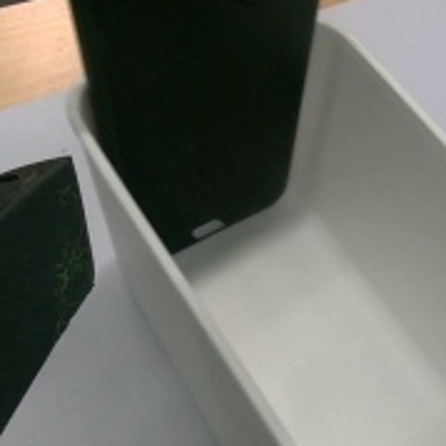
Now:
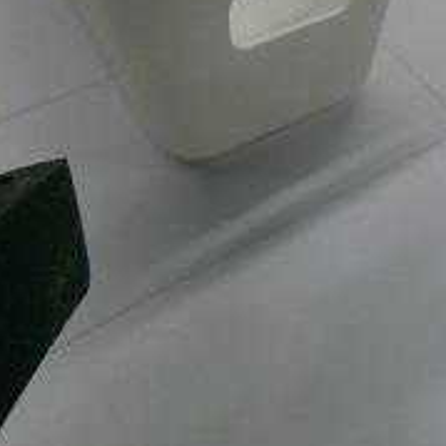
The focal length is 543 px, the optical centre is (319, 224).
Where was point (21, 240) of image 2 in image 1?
on the gripper
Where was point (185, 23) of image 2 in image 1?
out of view
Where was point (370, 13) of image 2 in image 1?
out of view
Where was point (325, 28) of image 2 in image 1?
out of view
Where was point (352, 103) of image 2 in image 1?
out of view
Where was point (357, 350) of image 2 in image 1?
out of view
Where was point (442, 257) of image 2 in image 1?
out of view
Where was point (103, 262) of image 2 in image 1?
out of view
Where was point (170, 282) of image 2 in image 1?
out of view
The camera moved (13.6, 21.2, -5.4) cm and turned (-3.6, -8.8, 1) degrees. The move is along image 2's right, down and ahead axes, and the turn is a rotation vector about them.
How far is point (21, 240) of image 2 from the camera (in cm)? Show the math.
Same point in image 1: it moves with the camera, so can't triangulate
Depth ≈ 7.3 cm
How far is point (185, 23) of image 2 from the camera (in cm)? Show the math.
Same point in image 1: out of view, so can't triangulate
Depth ≈ 13.3 cm
